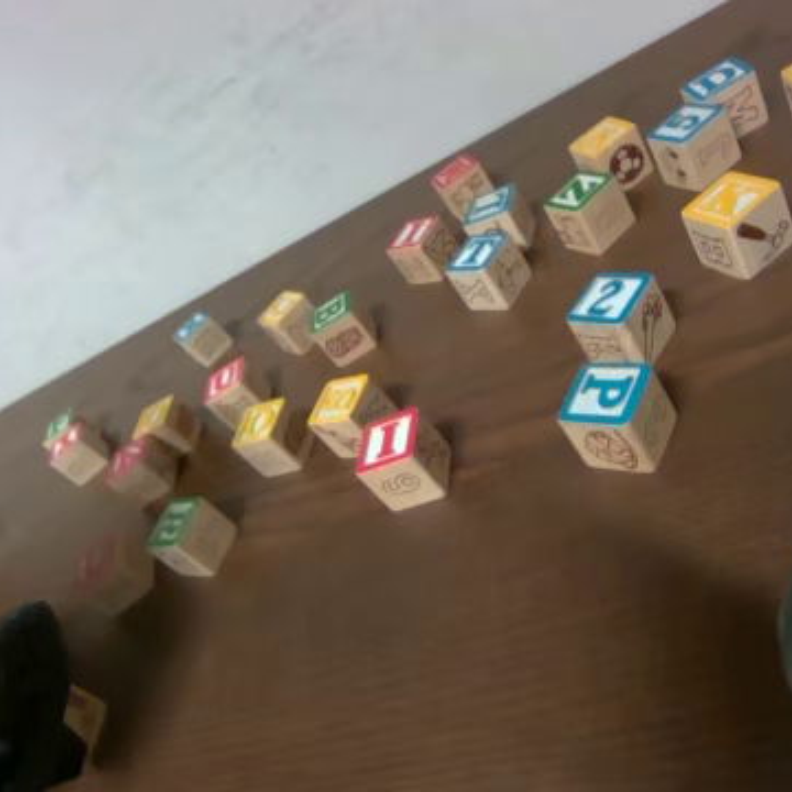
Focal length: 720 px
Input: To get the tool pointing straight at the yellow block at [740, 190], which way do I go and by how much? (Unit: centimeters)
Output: right 13.7 / up 2.4
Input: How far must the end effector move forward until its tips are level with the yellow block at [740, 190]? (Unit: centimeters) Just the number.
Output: 24.0
